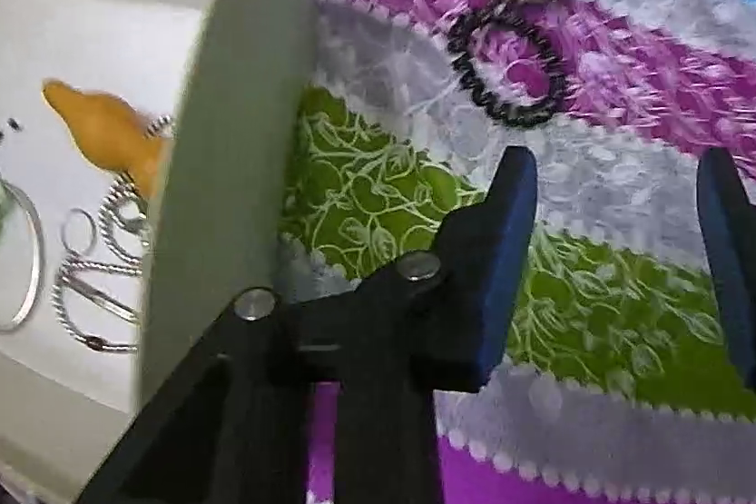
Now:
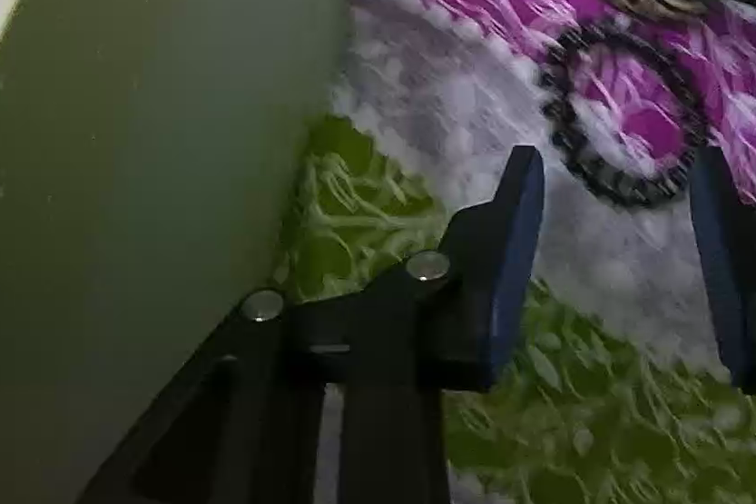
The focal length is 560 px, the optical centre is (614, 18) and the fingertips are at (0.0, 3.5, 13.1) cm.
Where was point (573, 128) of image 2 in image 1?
[474, 77]
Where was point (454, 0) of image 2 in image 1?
[389, 3]
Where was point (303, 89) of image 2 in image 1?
[296, 70]
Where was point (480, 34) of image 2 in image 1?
[409, 22]
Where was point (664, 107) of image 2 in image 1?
[534, 62]
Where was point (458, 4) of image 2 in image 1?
[392, 5]
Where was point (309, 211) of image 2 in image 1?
[308, 150]
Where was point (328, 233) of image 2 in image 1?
[323, 161]
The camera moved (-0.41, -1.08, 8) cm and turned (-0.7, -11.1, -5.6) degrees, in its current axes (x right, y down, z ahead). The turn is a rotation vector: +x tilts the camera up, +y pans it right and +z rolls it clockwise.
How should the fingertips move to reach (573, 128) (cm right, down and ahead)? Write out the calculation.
Match in image 1: (474, 77)
Lens distortion: small
Without the rotation = (474, 77) rotated by (0.7, 11.1, 5.6) degrees = (581, 60)
Disparity in y = 60 - 128 = -68 px
Pixels from centre = 60 - 18 = 42 px
Depth = (focal length × move down - pixels from centre × move ahead) / disparity = (560 × (-1.08) - 42 × 8) / (-68) = (-604.8 - 336) / (-68) = -940.8 / (-68) = 13.8 cm
Right of the camera = (x - centre x) × depth / focal length = (573 - 614) × 13.8 / 560 = -1.0 cm
Down from the camera = (y - centre y) × depth / focal length = (128 - 18) × 13.8 / 560 = 2.7 cm
Offset = (right, down, depth) - fingertips = (-1.0, 2.7, 13.8) - (0.0, 3.5, 13.1) = (-1.0, -0.8, 0.7) cm
If I closed now, would that point be between the fingertips? maybe
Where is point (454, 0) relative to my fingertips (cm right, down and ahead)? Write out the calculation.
Match in image 1: (389, 3)
Lens distortion: too large to triangulate
Depth ≈ 14.2 cm
Right of the camera = (x - centre x) × depth / focal length = (454 - 614) × 14.2 / 560 = -4.1 cm
Down from the camera = (y - centre y) × depth / focal length = (0 - 18) × 14.2 / 560 = -0.5 cm
Offset = (right, down, depth) - fingertips = (-4.1, -0.5, 14.2) - (0.0, 3.5, 13.1) = (-4.1, -4.0, 1.1) cm
If I closed now, would that point be between the fingertips? no
